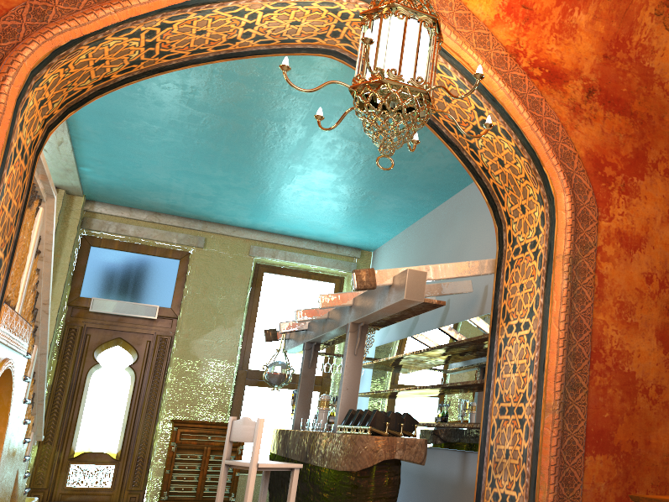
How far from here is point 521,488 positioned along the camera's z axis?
519cm

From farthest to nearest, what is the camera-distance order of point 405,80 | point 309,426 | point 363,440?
1. point 309,426
2. point 363,440
3. point 405,80

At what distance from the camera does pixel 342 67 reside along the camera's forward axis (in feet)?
22.1

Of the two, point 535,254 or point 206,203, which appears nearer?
point 535,254

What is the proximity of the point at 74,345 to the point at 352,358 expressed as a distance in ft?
19.9

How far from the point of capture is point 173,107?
829 centimetres

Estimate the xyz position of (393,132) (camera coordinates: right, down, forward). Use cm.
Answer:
(32, -67, 411)

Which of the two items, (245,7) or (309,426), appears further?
(309,426)

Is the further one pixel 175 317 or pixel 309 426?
pixel 175 317

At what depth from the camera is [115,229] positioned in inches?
486

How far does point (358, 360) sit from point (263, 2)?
140 inches

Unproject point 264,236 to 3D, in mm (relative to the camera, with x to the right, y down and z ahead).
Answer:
(-1103, -236, 12809)

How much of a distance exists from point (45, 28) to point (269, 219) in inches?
291

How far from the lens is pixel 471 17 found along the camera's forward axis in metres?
5.49

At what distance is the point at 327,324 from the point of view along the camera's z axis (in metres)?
8.50

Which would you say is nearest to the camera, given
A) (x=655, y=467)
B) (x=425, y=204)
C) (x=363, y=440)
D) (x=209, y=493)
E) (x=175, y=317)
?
(x=655, y=467)

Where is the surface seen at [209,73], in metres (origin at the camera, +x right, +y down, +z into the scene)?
(-1.13, -1.65, 7.35)

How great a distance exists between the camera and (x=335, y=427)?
7273 mm

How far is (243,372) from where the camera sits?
12.4 m

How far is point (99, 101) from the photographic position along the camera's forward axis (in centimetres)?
844

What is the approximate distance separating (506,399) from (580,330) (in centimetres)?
91

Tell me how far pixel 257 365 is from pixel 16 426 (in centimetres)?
545

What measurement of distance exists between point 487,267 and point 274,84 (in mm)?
2714
